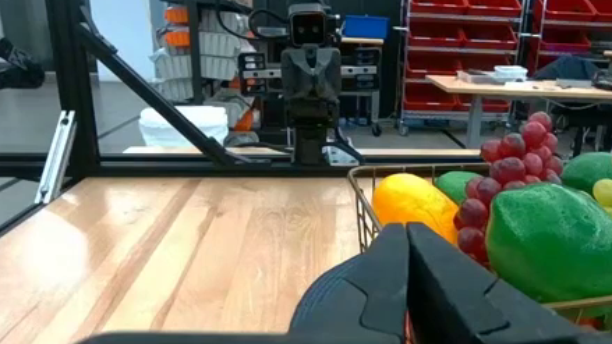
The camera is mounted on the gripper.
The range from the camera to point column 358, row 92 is 174.5 inches.
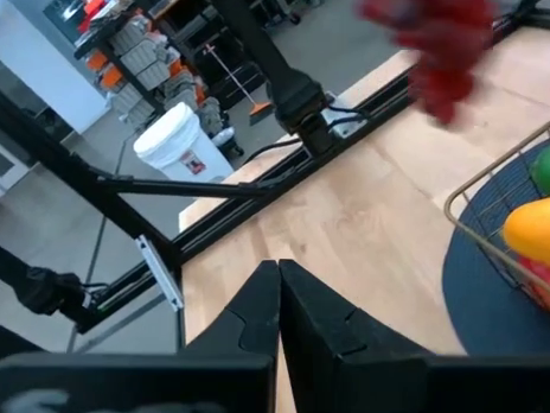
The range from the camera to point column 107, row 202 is 25.0 inches.
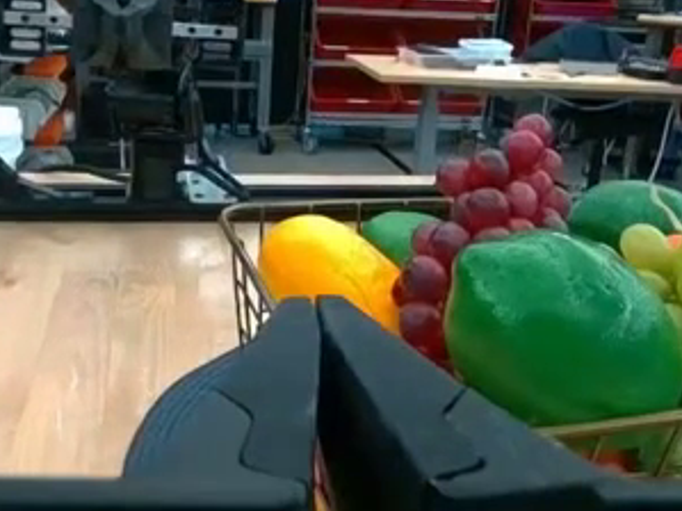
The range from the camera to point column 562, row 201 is 14.4 inches.
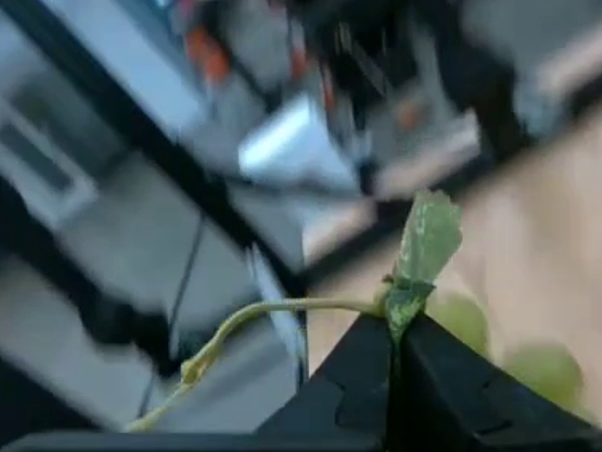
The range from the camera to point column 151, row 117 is 24.7 inches.
